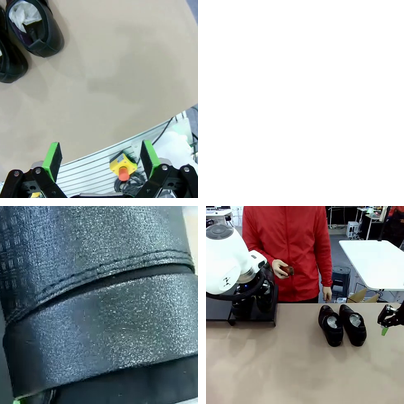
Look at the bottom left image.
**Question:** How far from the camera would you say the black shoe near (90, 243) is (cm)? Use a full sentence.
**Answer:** The distance from the camera to the black shoe near (90, 243) is 9.3 cm.

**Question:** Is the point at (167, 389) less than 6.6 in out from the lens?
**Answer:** Yes

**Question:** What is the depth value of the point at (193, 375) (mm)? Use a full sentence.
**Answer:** From where the picture was taken, the point at (193, 375) is about 94 mm away.

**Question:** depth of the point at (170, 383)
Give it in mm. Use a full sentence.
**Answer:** The distance from the camera to the point at (170, 383) is 92 mm.

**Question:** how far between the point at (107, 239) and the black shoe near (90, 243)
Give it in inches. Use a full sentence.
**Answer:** The vector from the point at (107, 239) to the black shoe near (90, 243) has a length of 0.2 in.

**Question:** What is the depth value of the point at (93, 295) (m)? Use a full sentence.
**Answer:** Seen from the camera, the point at (93, 295) lies at a depth of 0.090 m.

